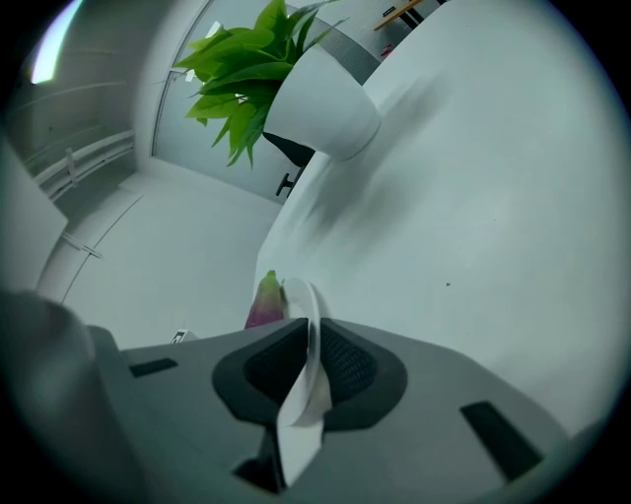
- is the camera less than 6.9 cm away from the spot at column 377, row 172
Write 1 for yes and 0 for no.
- 0
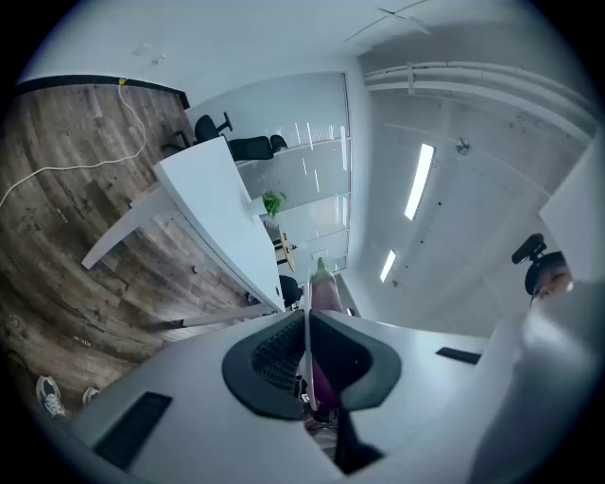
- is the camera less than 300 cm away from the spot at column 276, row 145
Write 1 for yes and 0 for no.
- 1
